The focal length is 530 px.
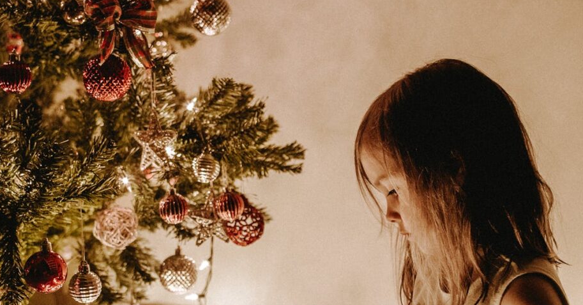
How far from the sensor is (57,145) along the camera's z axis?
0.71m

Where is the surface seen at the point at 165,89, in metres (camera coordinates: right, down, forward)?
(-0.22, -0.11, 0.91)

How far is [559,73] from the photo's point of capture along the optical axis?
1.03 metres

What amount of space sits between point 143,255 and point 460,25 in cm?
79

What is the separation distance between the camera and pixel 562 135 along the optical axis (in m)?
1.04

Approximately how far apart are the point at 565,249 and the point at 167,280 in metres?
0.78

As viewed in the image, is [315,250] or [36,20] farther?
[315,250]

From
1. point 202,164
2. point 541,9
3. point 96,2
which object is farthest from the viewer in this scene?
point 541,9

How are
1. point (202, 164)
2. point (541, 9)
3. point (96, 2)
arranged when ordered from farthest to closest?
1. point (541, 9)
2. point (202, 164)
3. point (96, 2)

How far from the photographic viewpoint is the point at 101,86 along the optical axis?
2.48ft

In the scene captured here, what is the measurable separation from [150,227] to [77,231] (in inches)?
6.6

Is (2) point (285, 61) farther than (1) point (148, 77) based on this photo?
Yes

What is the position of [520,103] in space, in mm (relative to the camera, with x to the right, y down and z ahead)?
(461, -98, 1060)

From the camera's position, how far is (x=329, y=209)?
127cm

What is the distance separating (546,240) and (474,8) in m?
0.53

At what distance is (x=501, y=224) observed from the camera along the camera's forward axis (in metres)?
0.69

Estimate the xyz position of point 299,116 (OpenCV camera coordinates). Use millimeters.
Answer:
(20, -87, 1273)

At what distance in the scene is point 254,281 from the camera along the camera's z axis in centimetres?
136

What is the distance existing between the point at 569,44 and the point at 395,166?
0.53 meters

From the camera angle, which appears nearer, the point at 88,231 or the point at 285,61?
the point at 88,231

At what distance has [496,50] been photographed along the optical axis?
42.0 inches

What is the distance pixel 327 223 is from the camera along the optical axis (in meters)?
1.27

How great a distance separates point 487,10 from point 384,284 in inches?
25.3
